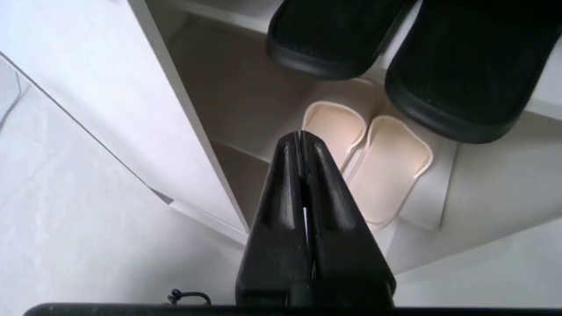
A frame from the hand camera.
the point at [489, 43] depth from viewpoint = 19.5 centimeters
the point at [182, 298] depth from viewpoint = 65.4 centimeters
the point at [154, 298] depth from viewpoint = 66.1 centimeters
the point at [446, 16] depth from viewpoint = 20.7 centimeters
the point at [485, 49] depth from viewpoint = 19.4 centimeters
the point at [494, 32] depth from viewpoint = 19.7 centimeters
